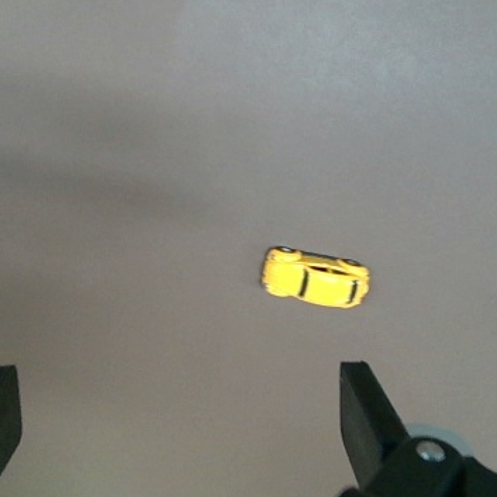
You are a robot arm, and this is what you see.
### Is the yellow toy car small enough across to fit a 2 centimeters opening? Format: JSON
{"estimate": false}

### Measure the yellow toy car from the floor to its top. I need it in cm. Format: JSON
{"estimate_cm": 3.7}

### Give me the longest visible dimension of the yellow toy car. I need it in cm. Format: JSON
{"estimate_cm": 10.7}

